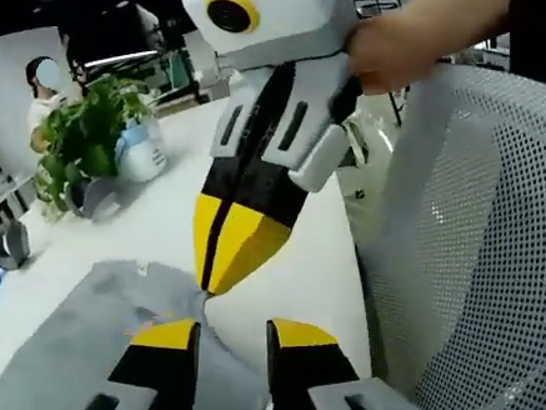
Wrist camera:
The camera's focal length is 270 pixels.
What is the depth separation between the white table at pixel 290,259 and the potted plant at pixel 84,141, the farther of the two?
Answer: The potted plant at pixel 84,141 is farther by 19.2 centimetres.
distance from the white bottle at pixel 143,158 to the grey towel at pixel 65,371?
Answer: Approximately 50.0 centimetres.
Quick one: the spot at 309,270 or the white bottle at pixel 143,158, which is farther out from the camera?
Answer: the white bottle at pixel 143,158
